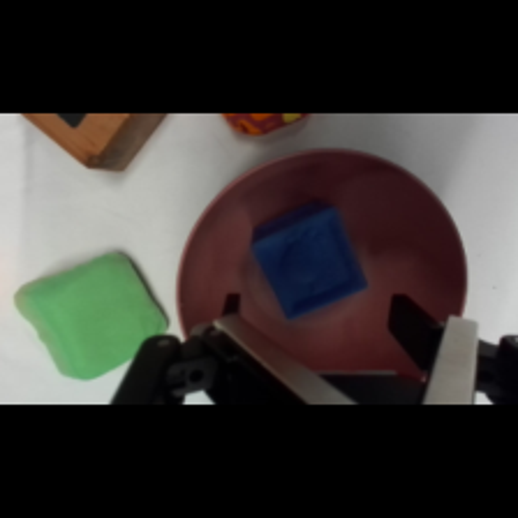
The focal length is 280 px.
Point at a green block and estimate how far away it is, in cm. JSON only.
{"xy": [91, 315], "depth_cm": 19.5}
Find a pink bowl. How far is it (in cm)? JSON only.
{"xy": [428, 220], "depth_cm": 17.0}
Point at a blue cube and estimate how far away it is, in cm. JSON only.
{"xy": [308, 260], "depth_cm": 16.8}
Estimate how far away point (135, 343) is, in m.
0.211
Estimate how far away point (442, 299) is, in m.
0.182
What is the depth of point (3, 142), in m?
0.204
